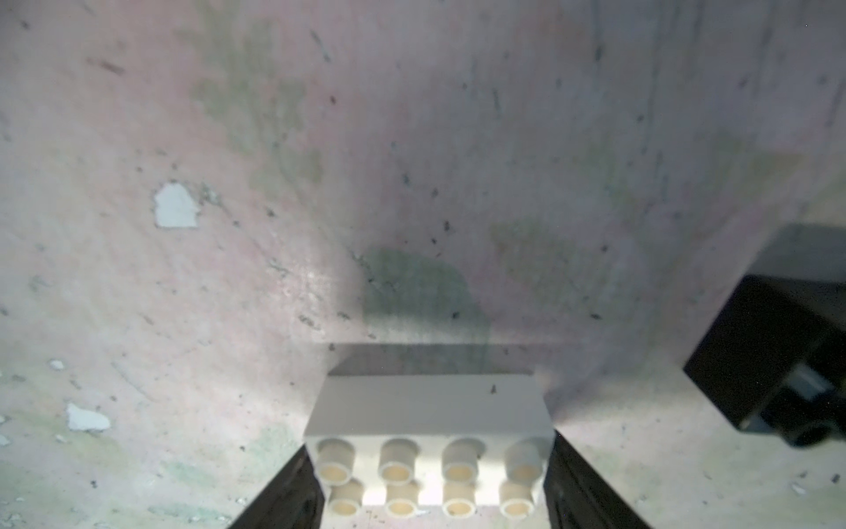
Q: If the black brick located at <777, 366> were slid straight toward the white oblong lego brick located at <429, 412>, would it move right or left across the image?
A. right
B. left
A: B. left
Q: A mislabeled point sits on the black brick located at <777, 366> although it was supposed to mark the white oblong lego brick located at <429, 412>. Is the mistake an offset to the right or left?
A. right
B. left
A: A. right
